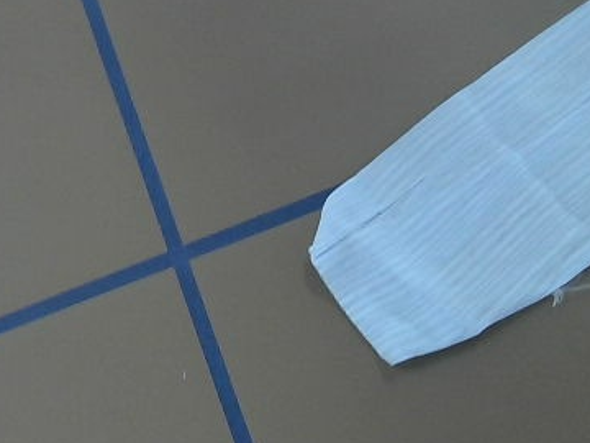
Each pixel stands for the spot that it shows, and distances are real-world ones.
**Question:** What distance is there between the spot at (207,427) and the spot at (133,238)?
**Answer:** approx. 12.1 cm

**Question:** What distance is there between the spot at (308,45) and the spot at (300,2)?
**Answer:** approx. 2.9 cm

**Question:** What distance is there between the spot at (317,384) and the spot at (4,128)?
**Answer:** approx. 25.2 cm

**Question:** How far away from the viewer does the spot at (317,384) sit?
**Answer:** approx. 43.7 cm

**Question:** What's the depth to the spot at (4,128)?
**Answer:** approx. 47.3 cm

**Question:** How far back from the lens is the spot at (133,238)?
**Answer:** approx. 45.7 cm

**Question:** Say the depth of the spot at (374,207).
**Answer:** approx. 45.5 cm

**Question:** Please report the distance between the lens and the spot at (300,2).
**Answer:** approx. 48.3 cm

